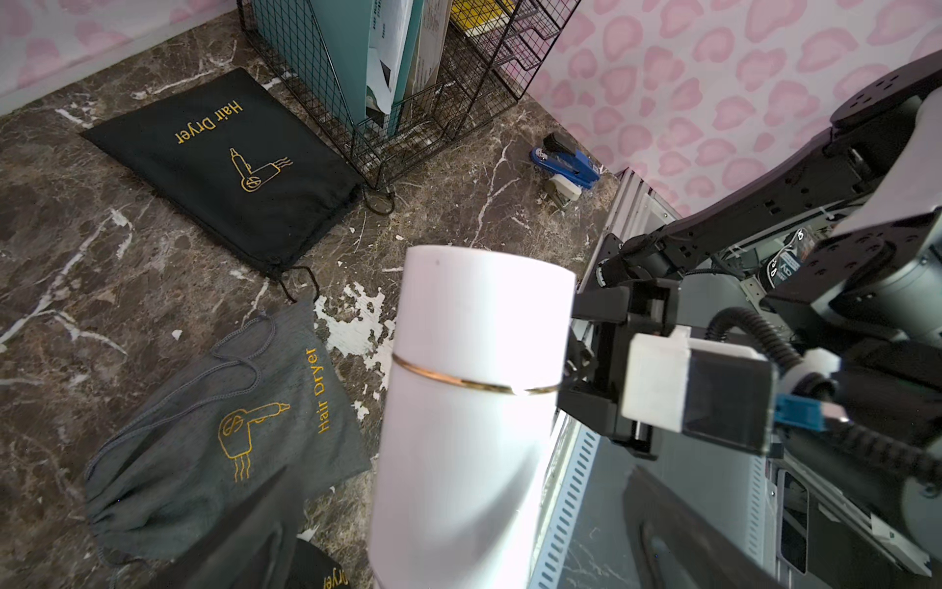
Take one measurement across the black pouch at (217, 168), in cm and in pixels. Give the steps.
Real span ≈ 19.8 cm
Opposite edges: (184, 212), (273, 97)
Span in pixels = sqrt((273 - 184)^2 + (212 - 97)^2) = 145 px
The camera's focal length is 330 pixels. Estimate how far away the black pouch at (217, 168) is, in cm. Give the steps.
Distance = focal length * real span / span in pixels = 330 * 19.8 / 145 = 45.1 cm
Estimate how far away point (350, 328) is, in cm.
43.2
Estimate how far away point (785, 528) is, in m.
0.613
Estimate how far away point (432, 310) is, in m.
0.107
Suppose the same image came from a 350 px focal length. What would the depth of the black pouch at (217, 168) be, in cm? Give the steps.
Distance = focal length * real span / span in pixels = 350 * 19.8 / 145 = 47.8 cm
